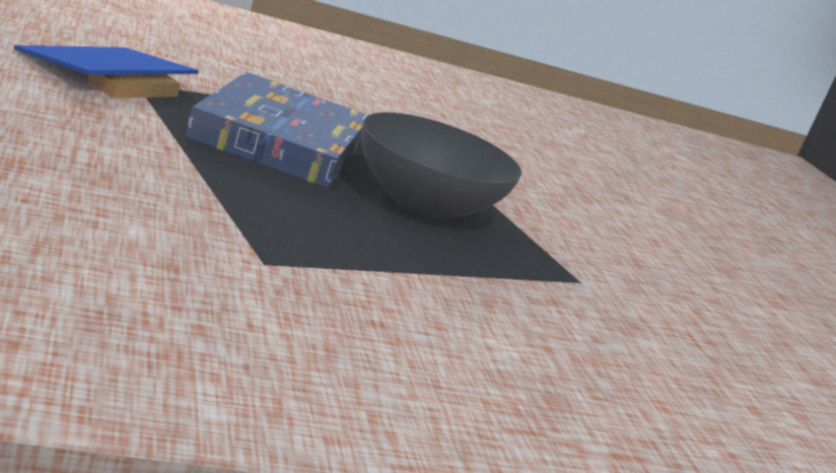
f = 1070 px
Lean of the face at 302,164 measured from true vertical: 0°
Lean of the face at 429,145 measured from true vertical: 31°
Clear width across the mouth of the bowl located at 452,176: 7 inches
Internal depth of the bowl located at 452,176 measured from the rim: 2 inches
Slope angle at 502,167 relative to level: 73°
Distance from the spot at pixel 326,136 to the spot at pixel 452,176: 7 inches
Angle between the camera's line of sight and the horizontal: 21°
